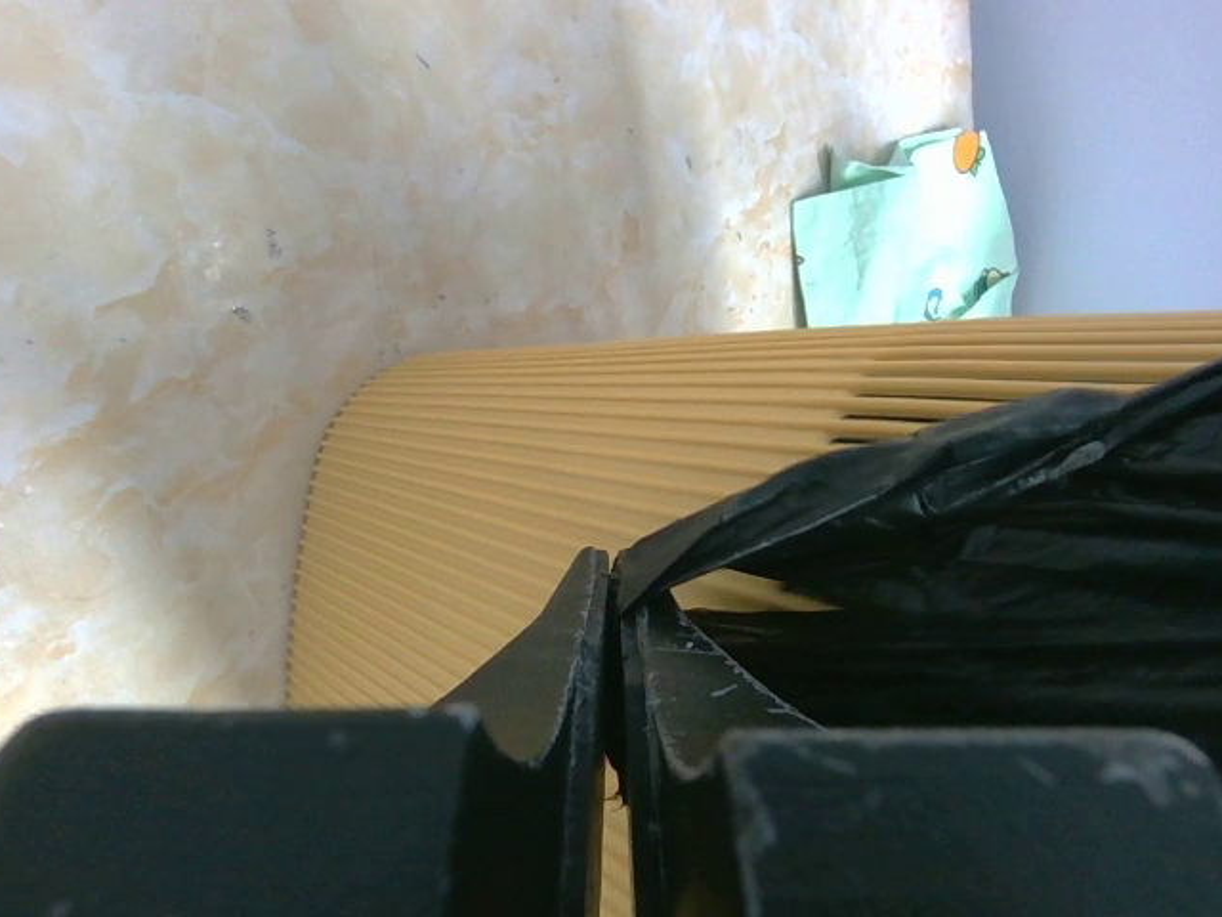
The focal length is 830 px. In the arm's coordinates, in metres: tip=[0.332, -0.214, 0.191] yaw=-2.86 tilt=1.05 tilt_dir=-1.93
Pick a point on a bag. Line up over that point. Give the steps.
Bag: pixel (1089, 516)
Where the gripper would land: (230, 479)
Gap right in the picture ≈ 0.053 m
Gap up in the picture ≈ 0.011 m (measured parallel to the ground, though from here the point appears below the landing spot)
Picture right, in the arm's axes = (cos(yaw), sin(yaw)) = (cos(-2.86), sin(-2.86)) = (-0.961, -0.278)
Picture up, in the arm's axes = (-sin(yaw), cos(yaw)) = (0.278, -0.961)
Move = gap right × picture right + gap up × picture up = 0.053 × (-0.961, -0.278) + 0.011 × (0.278, -0.961) = (-0.048, -0.025) m
Target = tip + move = (0.332, -0.214) + (-0.048, -0.025) = (0.284, -0.239) m
Length of the move = √((-0.048)² + (-0.025)²) = 0.054 m
Lined up already (within 0.02 m)? 0.054 ≥ 0.02, so no
